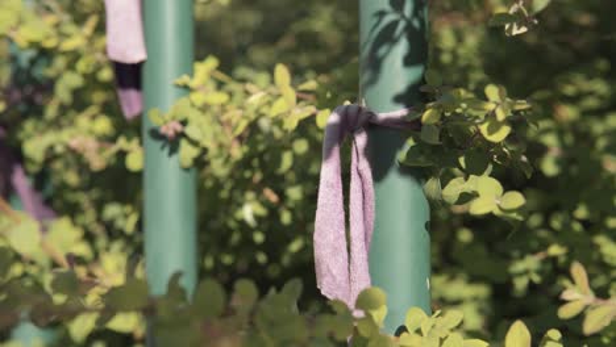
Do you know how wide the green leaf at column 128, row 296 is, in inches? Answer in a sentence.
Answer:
The true width of the green leaf at column 128, row 296 is 0.7 inches.
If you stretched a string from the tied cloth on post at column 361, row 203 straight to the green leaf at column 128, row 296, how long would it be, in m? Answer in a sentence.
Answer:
As the crow flies, the tied cloth on post at column 361, row 203 to the green leaf at column 128, row 296 is 0.289 meters.
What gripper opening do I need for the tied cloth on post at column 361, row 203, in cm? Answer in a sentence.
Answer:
Side to side, the width of the tied cloth on post at column 361, row 203 is about 4.1 centimeters.
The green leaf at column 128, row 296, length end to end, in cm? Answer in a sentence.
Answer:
Physically, the green leaf at column 128, row 296 is about 2.6 centimeters in length.
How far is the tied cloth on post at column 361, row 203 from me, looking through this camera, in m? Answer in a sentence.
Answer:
The distance from the camera to the tied cloth on post at column 361, row 203 is 1.050 meters.
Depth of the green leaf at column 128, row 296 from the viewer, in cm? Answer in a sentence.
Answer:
The green leaf at column 128, row 296 sits 80.7 centimeters from the camera.
